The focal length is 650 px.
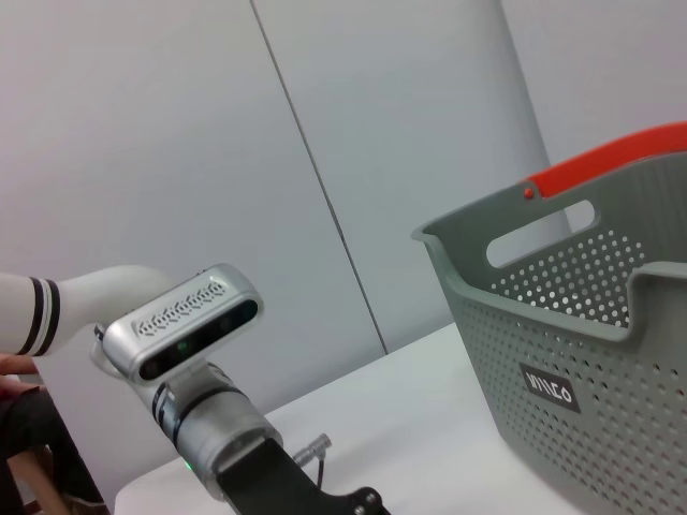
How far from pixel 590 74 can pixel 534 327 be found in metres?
0.47

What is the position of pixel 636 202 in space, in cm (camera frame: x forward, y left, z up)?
(60.2, -26.2, 5.3)

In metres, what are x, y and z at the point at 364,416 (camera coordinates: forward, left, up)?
(0.704, -0.015, -0.171)

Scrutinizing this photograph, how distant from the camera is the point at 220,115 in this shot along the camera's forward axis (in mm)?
796

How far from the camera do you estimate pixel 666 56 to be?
64.2 centimetres

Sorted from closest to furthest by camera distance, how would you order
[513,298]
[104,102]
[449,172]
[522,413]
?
[522,413]
[513,298]
[104,102]
[449,172]

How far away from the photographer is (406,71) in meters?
0.85

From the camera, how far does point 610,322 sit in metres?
0.61

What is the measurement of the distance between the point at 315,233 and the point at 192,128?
19.9 centimetres

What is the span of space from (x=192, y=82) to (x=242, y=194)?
14.5 centimetres

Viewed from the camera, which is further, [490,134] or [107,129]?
[490,134]

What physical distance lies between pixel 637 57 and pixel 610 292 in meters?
0.25

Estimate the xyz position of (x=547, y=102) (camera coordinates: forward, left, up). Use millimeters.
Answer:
(837, -253, 201)

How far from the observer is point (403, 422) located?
660 millimetres

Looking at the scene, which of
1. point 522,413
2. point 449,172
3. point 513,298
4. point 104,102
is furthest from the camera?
point 449,172

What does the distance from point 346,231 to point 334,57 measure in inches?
8.70

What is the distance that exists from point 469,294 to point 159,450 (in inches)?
20.96

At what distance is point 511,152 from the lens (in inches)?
35.49

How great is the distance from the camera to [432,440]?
0.61 meters

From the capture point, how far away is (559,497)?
0.46 metres

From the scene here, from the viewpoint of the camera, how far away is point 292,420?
771 mm

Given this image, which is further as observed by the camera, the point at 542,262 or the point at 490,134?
the point at 490,134

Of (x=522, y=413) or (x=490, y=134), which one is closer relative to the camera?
(x=522, y=413)
